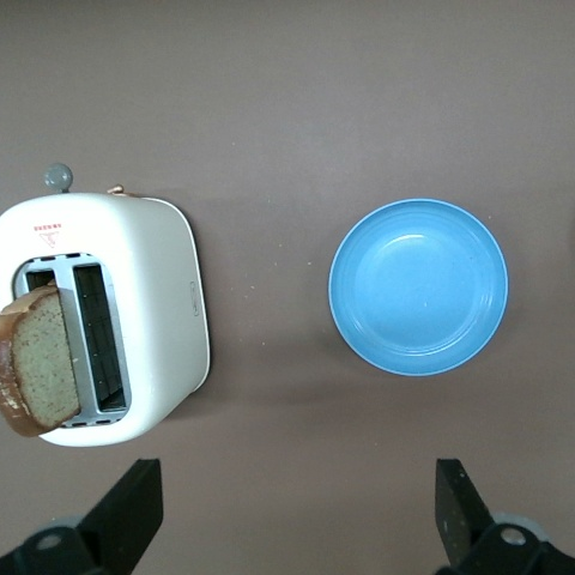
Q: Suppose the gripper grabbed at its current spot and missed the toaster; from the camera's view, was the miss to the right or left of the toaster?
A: right
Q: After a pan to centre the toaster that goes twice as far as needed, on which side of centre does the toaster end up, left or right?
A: right
